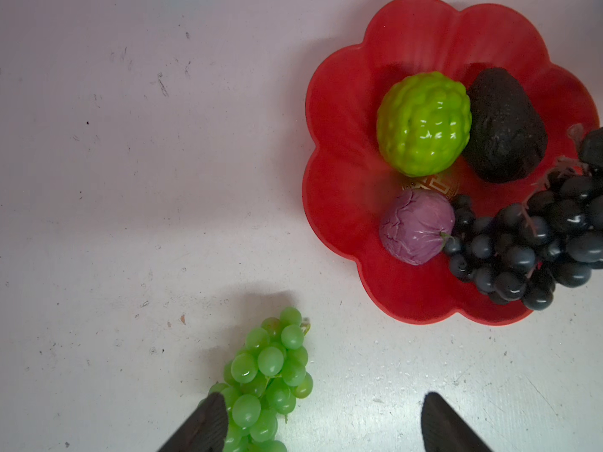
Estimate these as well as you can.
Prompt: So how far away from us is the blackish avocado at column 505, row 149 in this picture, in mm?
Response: 232 mm

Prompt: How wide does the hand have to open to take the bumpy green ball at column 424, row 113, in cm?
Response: 7.2 cm

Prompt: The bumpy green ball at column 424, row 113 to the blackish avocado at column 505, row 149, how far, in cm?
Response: 7.7 cm

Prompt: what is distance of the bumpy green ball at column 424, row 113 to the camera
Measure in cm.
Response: 21.5 cm

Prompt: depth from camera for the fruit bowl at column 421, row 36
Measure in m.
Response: 0.247 m

